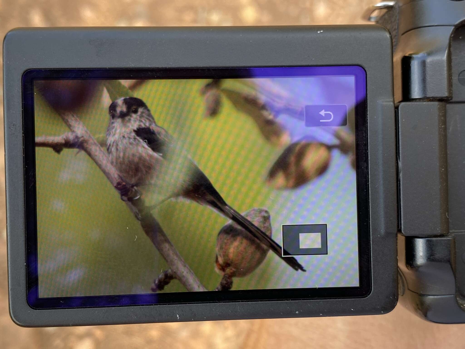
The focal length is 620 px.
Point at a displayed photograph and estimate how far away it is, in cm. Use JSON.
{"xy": [196, 184], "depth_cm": 12.4}
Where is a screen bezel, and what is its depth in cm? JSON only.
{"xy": [204, 294], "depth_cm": 12.5}
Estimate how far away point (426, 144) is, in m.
0.121
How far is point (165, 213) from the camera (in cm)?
12.4
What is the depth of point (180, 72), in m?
0.122
